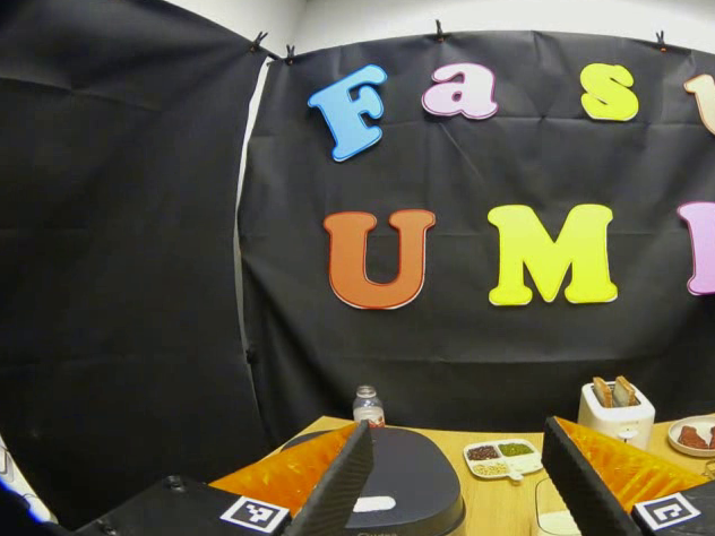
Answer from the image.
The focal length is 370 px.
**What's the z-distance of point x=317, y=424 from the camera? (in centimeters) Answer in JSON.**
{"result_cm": 87.4}

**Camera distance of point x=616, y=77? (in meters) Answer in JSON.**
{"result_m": 0.725}

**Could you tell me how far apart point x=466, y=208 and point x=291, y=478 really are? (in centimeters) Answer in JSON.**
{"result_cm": 86.7}

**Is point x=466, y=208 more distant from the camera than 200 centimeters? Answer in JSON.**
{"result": false}

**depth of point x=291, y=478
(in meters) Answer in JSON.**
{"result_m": 0.095}

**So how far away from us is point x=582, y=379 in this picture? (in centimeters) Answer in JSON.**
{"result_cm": 73.2}

